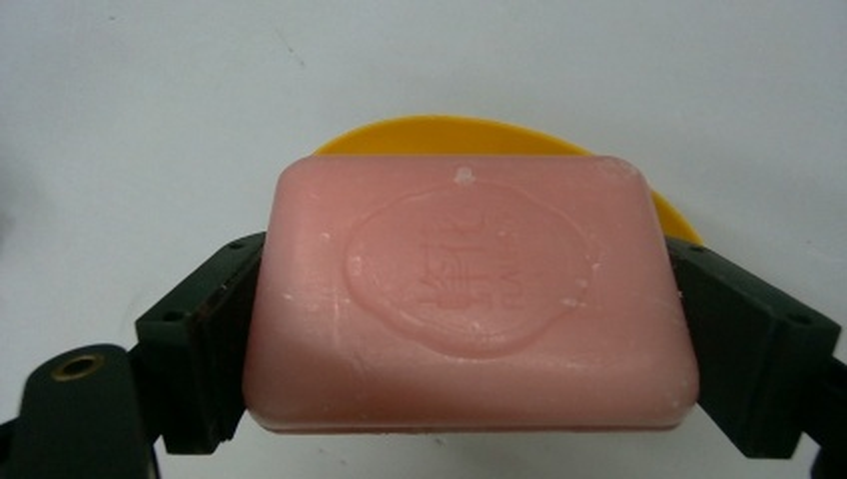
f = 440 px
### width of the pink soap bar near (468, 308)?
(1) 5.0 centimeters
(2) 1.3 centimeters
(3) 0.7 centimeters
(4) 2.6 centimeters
(1) 5.0 centimeters

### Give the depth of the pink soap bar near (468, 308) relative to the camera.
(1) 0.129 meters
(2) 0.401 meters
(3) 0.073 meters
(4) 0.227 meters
(3) 0.073 meters

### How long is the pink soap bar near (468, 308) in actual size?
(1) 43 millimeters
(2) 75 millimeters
(2) 75 millimeters

